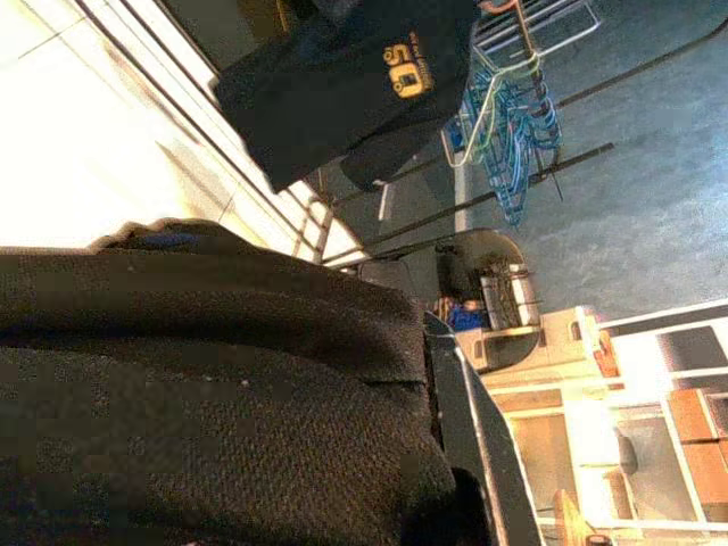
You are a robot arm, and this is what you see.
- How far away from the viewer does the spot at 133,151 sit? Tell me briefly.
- The depth is 102.0 centimetres.
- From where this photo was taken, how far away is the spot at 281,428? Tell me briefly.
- About 6.1 centimetres.
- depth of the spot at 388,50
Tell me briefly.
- Around 88.7 centimetres.
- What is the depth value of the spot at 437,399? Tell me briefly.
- I'd estimate 7.1 centimetres.
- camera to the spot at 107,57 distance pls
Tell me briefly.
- The camera is 100.6 centimetres from the spot at 107,57.
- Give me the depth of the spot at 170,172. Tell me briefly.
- I'd say 109.7 centimetres.
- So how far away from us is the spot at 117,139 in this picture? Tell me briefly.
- Roughly 99.3 centimetres.
